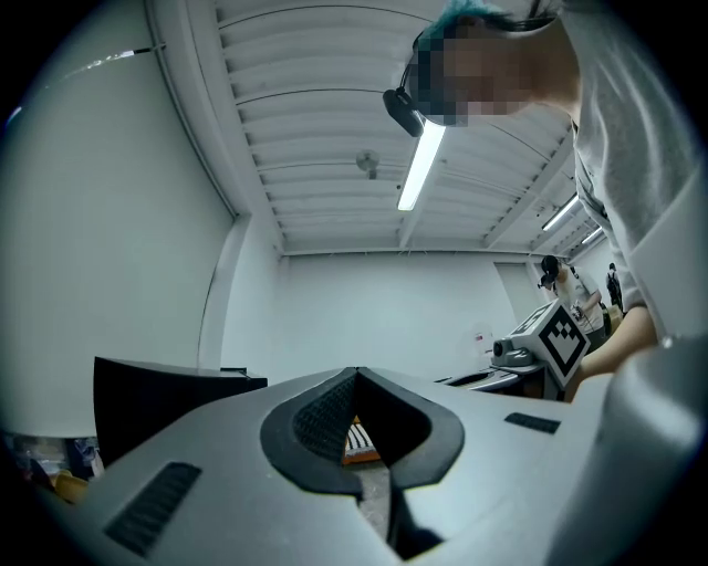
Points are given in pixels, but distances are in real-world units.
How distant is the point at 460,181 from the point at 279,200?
7.811ft

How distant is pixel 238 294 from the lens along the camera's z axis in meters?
1.348

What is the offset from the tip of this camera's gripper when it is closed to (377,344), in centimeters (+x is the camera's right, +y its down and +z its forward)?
(30.6, 79.6, 209.6)

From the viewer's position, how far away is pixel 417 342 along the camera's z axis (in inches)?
88.57

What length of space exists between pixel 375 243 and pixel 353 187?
103.1 cm

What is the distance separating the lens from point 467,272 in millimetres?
2826

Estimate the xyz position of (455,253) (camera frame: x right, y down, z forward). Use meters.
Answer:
(1.985, -0.578, 2.996)

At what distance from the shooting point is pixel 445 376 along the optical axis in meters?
2.051

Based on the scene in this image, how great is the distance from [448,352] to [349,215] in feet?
8.152

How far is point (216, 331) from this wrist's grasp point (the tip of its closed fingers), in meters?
1.492

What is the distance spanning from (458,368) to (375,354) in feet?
4.277

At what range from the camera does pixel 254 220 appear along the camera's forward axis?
5.619 feet

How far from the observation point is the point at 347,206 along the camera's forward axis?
2101mm

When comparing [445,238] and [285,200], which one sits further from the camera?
[445,238]

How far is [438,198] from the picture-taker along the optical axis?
81.21 inches

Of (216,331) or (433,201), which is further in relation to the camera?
(433,201)

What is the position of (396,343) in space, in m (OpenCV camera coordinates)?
(0.584, 0.850, 2.228)

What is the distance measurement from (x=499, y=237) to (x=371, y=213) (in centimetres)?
250.9

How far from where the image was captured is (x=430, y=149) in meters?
1.129

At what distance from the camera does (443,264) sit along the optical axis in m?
2.851

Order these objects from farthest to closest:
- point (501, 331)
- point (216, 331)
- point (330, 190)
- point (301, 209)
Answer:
point (501, 331)
point (301, 209)
point (330, 190)
point (216, 331)

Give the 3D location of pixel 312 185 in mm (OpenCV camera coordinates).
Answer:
(-498, -1150, 1768)

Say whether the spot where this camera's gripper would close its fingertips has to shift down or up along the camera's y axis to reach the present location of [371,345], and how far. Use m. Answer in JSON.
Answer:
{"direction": "down", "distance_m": 0.805}

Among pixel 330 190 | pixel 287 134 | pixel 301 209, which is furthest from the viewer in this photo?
pixel 301 209

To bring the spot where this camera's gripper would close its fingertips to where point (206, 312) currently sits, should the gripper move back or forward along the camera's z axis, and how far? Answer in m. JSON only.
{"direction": "forward", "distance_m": 1.005}

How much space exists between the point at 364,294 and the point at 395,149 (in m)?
1.912

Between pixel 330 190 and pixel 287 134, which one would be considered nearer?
pixel 287 134
